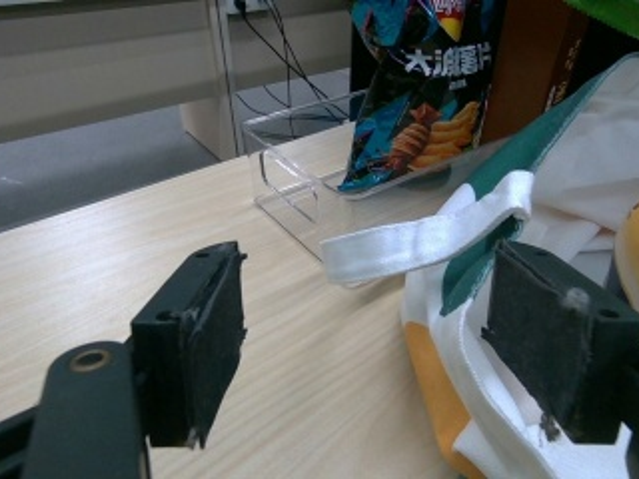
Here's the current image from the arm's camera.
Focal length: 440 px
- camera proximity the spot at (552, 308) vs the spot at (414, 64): The spot at (552, 308)
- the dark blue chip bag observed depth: 35.3 cm
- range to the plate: Not found
